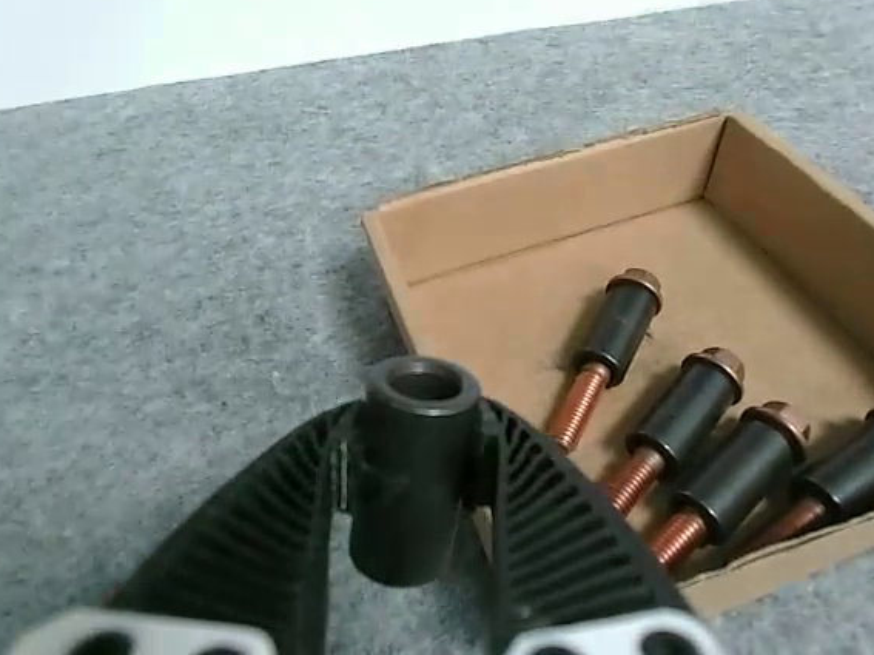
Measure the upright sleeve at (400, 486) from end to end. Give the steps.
Physical size ≈ 4.0 cm
Opposite edges: (372, 578), (441, 360)
Size in the image = √((441 − 372)² + (578 − 360)²) = 229 px
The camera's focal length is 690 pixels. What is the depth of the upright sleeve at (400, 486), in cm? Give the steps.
Distance from the camera = focal length × physical size ÷ size in the image = 690 × 4.0 ÷ 229 = 12.1 cm
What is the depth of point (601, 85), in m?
0.375
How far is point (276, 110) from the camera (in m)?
0.383
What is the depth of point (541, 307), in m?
0.258
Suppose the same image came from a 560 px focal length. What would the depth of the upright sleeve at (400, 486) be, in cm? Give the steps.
Distance from the camera = focal length × physical size ÷ size in the image = 560 × 4.0 ÷ 229 = 9.8 cm
